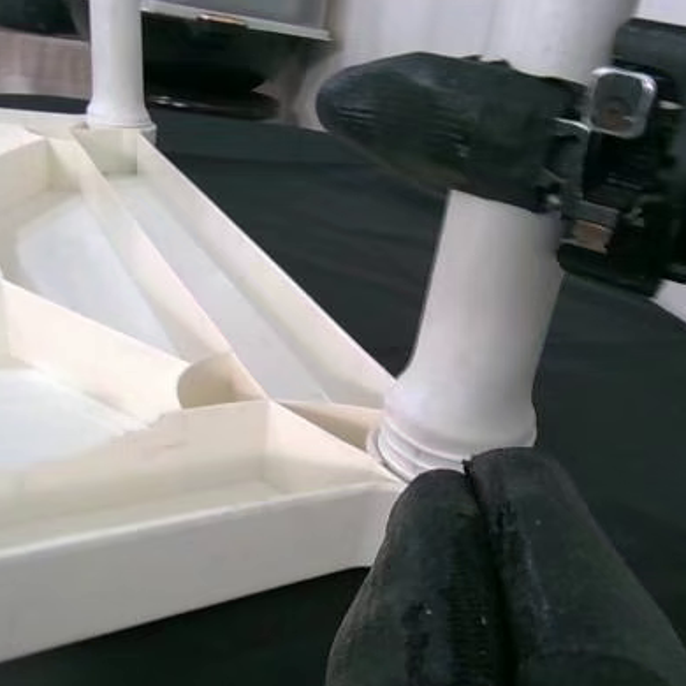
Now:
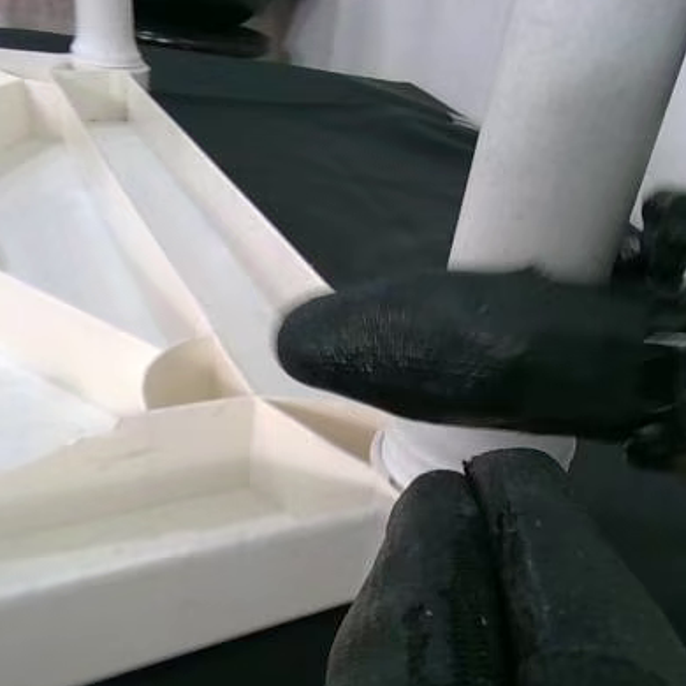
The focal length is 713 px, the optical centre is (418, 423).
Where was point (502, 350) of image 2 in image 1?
moved
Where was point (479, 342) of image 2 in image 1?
moved
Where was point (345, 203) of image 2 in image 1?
[346, 254]
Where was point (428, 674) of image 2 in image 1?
on the gripper
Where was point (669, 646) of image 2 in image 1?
on the gripper
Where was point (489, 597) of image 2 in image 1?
on the gripper
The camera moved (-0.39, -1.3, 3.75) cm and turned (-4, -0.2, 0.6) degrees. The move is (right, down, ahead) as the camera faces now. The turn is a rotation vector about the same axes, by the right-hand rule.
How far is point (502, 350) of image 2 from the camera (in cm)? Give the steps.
In image 1: it moved, so can't triangulate
Estimated depth ≈ 12.2 cm
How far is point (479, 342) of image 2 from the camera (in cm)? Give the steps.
In image 1: it moved, so can't triangulate
Estimated depth ≈ 12.1 cm
